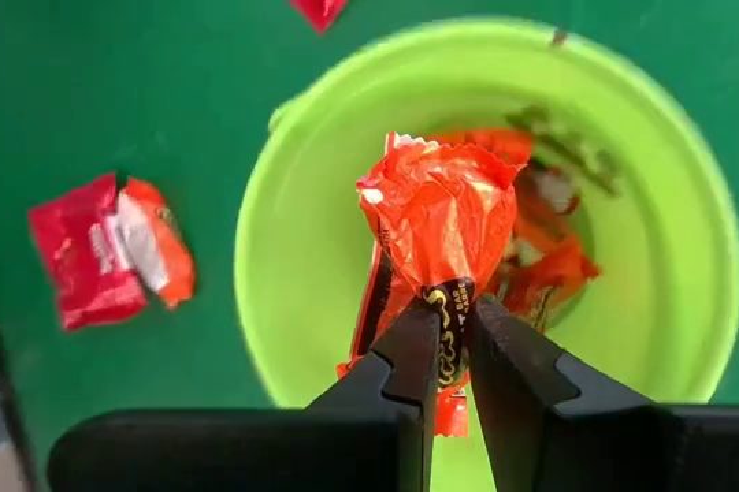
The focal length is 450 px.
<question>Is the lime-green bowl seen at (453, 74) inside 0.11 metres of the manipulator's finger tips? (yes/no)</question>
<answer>Yes</answer>
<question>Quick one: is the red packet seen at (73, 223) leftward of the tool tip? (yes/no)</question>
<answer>Yes</answer>
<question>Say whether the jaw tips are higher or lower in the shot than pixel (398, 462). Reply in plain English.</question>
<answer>In the shot, the jaw tips appear higher than pixel (398, 462).</answer>
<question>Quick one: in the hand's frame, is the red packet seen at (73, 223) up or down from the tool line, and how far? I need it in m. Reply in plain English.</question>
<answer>The up/down move of the end effector in its own frame that lines it up with the red packet seen at (73, 223) is 0.034 metres down.</answer>
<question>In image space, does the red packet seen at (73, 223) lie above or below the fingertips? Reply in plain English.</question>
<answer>In the image, the red packet seen at (73, 223) is above the fingertips.</answer>
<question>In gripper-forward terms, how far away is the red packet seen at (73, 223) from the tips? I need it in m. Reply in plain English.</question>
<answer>In the pointing direction, the distance still to close between the jaws and the red packet seen at (73, 223) is 0.181 metres.</answer>
